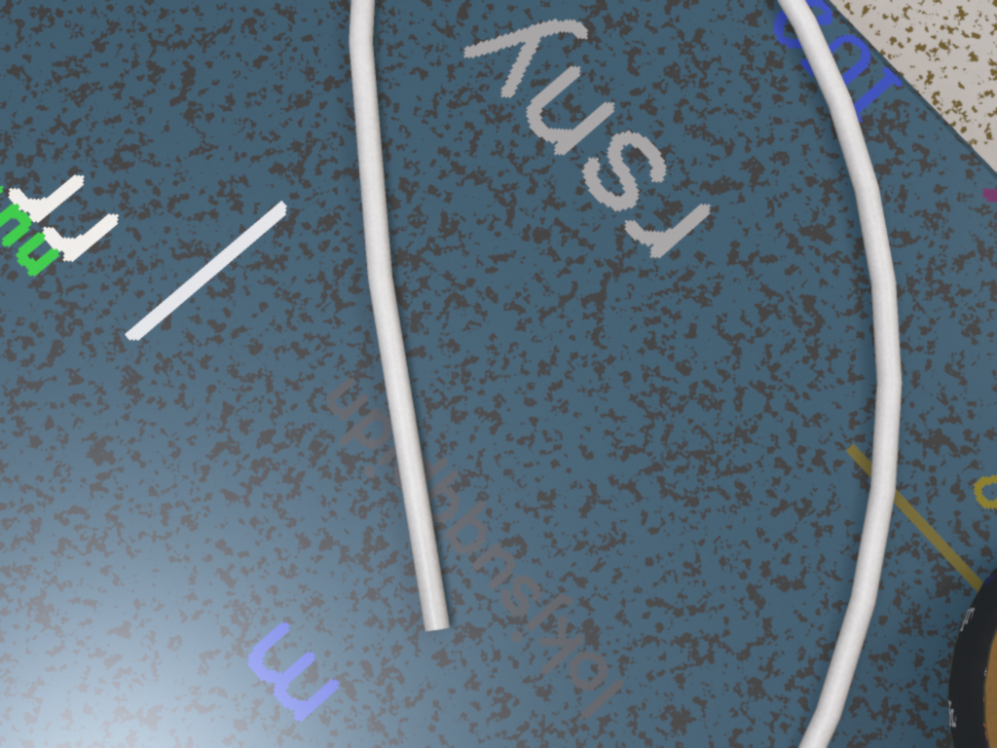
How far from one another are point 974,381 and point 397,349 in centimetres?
12.2

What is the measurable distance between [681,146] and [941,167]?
5.7 centimetres

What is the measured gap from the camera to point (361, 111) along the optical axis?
368mm

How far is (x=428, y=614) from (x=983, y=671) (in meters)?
0.109

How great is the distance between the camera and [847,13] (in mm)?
1332

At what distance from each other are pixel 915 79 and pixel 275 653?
107.5cm

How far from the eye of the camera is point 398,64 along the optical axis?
37.5 cm

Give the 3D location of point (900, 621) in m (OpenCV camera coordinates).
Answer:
(0.083, 0.051, 0.356)

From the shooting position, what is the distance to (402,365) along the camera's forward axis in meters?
0.359

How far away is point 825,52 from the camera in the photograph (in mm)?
370

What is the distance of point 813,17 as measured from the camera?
1.222 feet

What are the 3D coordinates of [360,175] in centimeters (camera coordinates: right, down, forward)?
(-2.9, -4.2, 36.7)

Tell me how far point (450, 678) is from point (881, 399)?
10.7cm

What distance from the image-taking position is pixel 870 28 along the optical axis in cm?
133.0

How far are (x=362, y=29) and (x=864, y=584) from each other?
0.519ft

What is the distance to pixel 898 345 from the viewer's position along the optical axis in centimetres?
36.1

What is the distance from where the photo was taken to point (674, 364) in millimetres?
364

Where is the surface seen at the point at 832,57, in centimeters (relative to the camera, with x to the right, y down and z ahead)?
(7.2, -6.8, 37.2)
